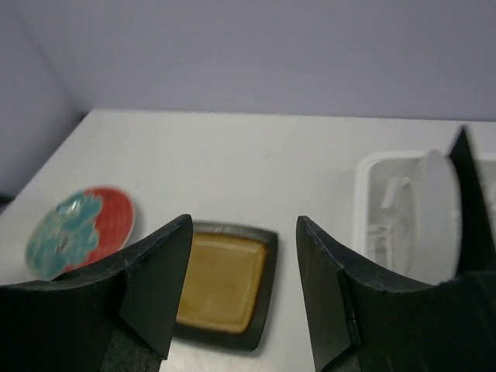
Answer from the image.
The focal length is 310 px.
Question: Name the horizontal direction in the image that the dark plate near column 469, row 193 should be moved to align with the gripper.
Answer: Left

Question: In terms of horizontal position, does the gripper sit left of the pale round plate near column 438, row 213? Return a boolean.
Answer: True

